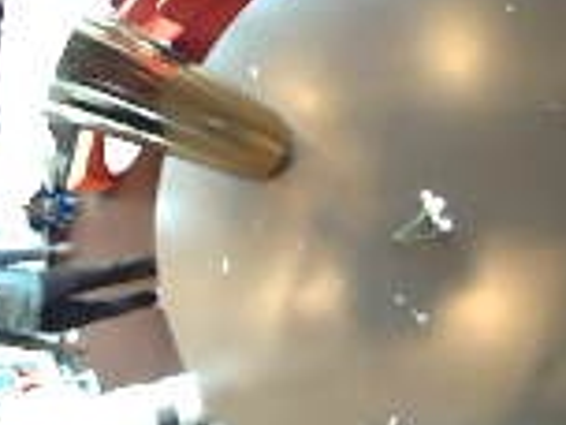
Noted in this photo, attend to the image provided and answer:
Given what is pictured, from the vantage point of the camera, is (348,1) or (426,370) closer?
(426,370)

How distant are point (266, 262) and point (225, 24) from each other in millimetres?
1639

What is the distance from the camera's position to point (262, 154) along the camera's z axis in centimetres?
33.3

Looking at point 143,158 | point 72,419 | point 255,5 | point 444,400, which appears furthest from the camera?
point 143,158

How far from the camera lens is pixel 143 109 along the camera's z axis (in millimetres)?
228

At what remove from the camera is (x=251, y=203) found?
0.397m

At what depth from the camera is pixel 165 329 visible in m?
1.910

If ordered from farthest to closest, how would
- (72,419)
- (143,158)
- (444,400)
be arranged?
(143,158), (72,419), (444,400)

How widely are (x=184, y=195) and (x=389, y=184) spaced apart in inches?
14.69

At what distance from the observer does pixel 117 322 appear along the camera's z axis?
2475mm

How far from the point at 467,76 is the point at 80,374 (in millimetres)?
4876

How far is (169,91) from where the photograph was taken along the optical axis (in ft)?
0.766

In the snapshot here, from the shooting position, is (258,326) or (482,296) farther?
(258,326)

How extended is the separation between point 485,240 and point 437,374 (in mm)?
133

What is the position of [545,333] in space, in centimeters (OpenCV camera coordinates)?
(22.2, 10.1, 16.3)

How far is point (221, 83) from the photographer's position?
28.2 cm

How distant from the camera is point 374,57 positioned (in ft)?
1.006

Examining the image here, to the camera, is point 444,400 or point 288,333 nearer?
point 444,400

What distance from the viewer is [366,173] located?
29.4 cm

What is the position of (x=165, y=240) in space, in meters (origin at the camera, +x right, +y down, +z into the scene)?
(-0.233, 0.054, 0.530)

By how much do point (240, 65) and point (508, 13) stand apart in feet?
1.363

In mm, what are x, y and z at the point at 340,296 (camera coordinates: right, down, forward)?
(62, 91, 291)

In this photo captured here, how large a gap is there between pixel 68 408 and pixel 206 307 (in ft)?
0.895
